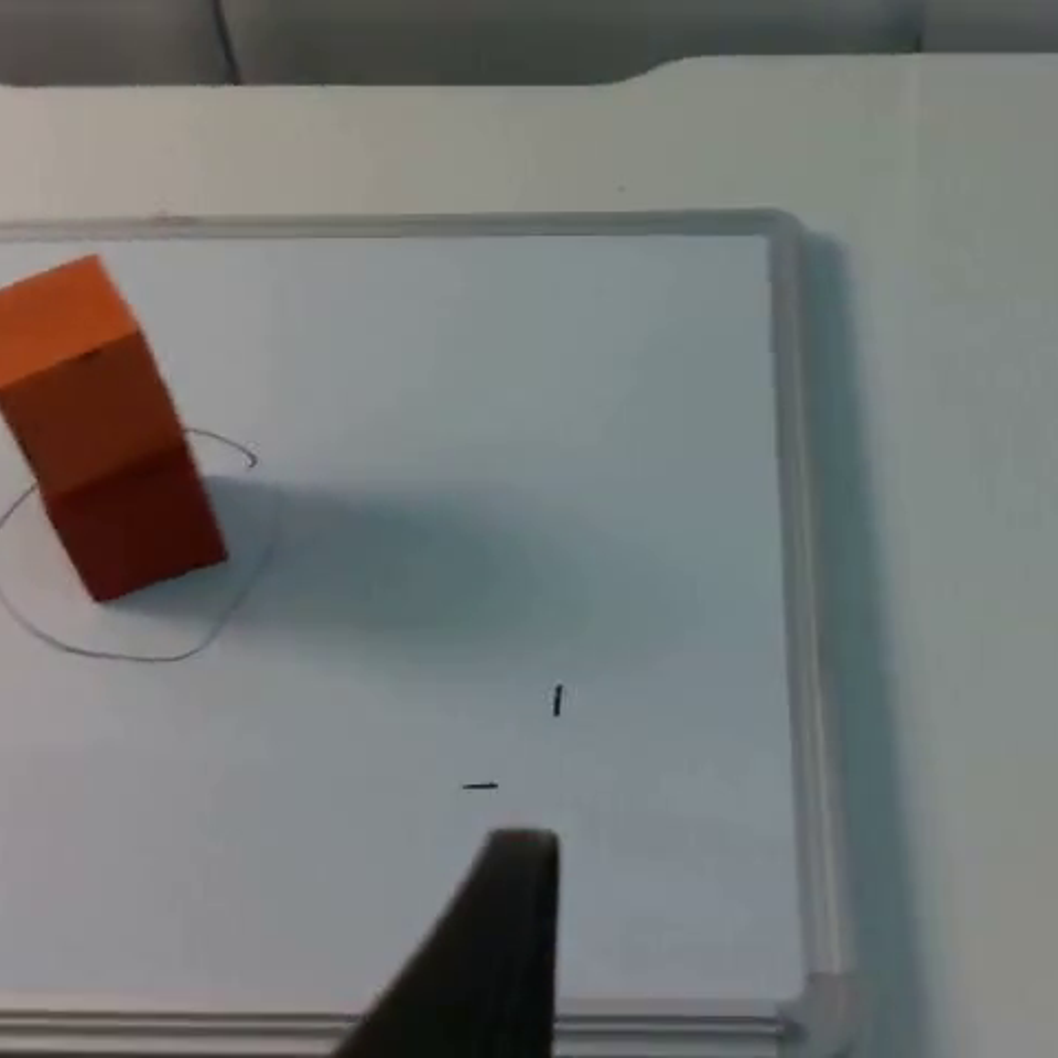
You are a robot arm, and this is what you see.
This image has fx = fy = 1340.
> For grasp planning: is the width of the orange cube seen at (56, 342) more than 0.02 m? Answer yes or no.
yes
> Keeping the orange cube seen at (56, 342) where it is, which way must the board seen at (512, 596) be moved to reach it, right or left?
left
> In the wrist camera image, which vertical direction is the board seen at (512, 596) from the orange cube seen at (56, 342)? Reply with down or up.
down
